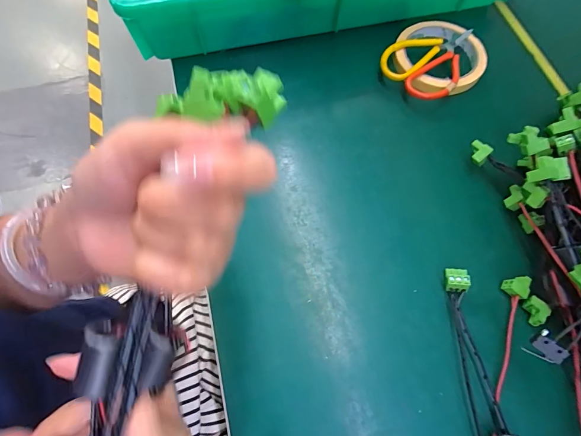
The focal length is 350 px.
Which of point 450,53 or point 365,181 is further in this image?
point 450,53

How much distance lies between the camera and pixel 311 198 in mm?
316

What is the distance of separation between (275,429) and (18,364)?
172mm

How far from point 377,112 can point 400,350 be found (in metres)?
0.232

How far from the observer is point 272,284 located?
11.06 inches

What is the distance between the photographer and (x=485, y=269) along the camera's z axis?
0.951ft

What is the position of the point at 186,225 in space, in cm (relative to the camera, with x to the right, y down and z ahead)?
(-3.9, 0.3, 12.9)

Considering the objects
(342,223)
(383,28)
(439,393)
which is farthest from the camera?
(383,28)

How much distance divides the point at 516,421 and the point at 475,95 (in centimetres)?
30.1

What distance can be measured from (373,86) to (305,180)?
0.458 ft

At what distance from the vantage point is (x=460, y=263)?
29.1 cm

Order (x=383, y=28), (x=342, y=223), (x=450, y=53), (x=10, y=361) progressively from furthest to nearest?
(x=383, y=28) → (x=450, y=53) → (x=342, y=223) → (x=10, y=361)

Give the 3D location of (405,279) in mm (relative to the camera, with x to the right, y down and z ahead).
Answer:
(95, 51, 284)

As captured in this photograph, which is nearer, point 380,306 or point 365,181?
point 380,306

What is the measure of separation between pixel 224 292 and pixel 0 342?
140 mm

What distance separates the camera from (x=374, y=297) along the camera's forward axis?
0.278m

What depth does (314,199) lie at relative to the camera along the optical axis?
315 mm

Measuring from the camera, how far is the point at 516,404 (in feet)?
0.827

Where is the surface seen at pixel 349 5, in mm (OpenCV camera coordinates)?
(62, -223, 363)

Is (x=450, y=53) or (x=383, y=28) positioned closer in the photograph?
(x=450, y=53)

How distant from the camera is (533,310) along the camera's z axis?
0.877ft

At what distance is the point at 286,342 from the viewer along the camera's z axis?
0.266 m

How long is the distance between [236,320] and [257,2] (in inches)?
11.51
